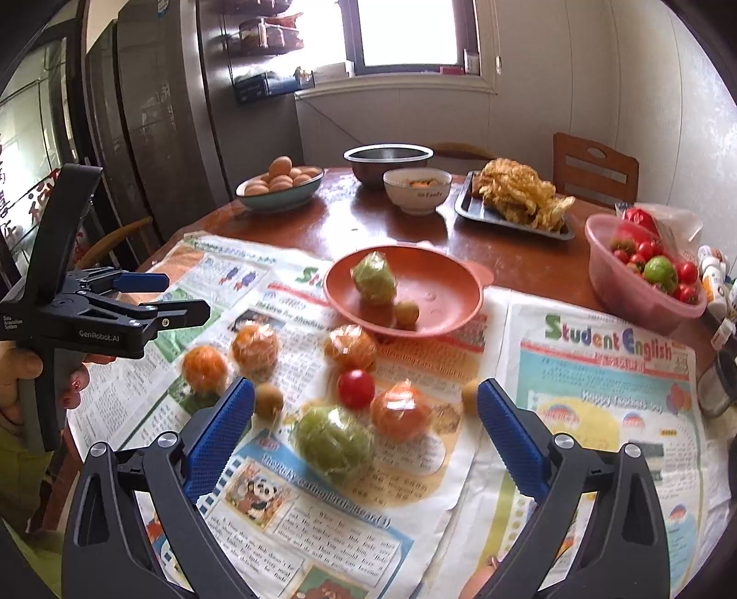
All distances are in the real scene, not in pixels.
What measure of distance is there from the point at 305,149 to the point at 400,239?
3.672 ft

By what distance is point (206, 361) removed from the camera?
20.1 cm

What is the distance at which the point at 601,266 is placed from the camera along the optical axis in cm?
23.7

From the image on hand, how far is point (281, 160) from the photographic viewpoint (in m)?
0.513

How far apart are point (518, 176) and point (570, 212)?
7.52 inches

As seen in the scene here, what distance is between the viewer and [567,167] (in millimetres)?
767

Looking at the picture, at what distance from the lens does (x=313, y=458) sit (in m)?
0.144

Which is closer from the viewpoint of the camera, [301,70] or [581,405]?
[581,405]

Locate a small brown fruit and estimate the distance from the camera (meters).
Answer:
(406,314), 0.245 meters

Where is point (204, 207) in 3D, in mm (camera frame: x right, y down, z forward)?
(-556, -336, 823)

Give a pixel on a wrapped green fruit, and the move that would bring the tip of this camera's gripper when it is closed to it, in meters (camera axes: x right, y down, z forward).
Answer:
[374, 278], offset (0.007, -0.059, 0.125)

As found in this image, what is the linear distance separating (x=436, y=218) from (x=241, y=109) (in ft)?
2.817

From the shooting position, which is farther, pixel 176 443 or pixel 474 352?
pixel 474 352

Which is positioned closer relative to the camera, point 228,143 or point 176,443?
point 176,443

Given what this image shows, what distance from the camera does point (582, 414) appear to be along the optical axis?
166 mm

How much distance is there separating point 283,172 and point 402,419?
53.4 cm

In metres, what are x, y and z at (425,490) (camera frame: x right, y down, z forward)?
(0.038, 0.119, 0.149)

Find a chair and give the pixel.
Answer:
(594, 168)

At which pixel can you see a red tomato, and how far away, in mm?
(355, 388), 191 mm

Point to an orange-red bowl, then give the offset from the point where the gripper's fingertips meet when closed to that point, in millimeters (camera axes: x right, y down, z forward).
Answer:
[442, 295], offset (77, -46, 152)

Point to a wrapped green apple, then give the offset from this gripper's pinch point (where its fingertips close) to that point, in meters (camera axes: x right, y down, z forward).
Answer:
(332,440), offset (-0.020, 0.040, 0.017)

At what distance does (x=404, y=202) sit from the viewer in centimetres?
42.0

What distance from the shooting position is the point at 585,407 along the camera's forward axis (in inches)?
6.70
